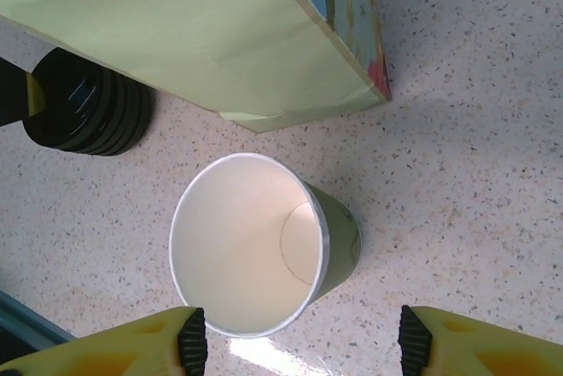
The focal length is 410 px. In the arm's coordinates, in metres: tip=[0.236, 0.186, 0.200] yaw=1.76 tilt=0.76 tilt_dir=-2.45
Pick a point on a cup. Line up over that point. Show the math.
Cup: pixel (263, 243)
Going straight down, the gripper lands at: (424, 277)
Gap right in the image ≈ -0.102 m
Gap up in the image ≈ 0.024 m
Image right, in the arm's axes = (cos(yaw), sin(yaw)) = (cos(1.76), sin(1.76)) = (-0.188, 0.982)
Image up, in the arm's axes = (-sin(yaw), cos(yaw)) = (-0.982, -0.188)
Move = gap right × image right + gap up × image up = -0.102 × (-0.188, 0.982) + 0.024 × (-0.982, -0.188) = (-0.004, -0.105) m
Goal = tip + move = (0.236, 0.186) + (-0.004, -0.105) = (0.232, 0.081) m
Length of the move = √((-0.004)² + (-0.105)²) = 0.105 m
Lined up before moving (within 0.02 m)? 0.105 ≥ 0.02, so no
